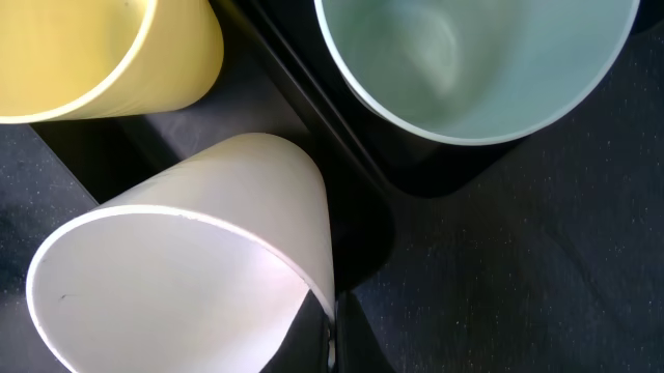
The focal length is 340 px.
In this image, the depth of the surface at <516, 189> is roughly 171 mm.
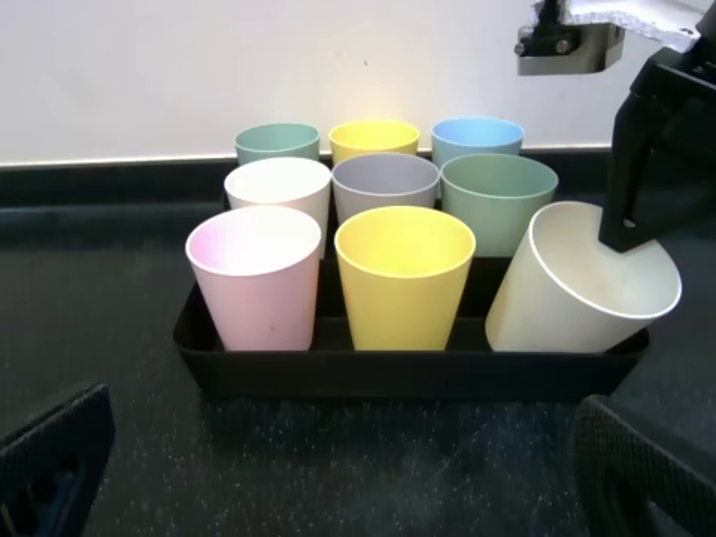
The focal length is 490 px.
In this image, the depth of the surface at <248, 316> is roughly 246 mm.
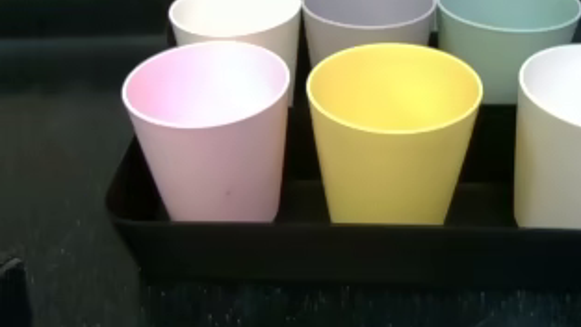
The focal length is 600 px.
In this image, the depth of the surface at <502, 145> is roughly 319 mm.
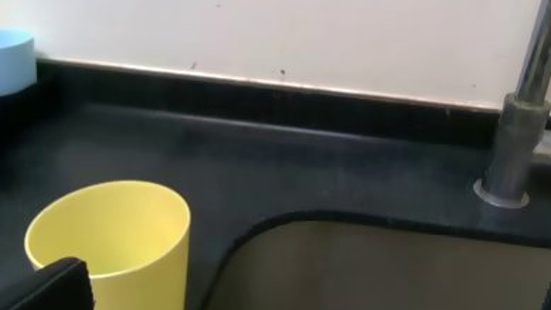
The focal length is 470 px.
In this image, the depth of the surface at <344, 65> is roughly 478 mm.
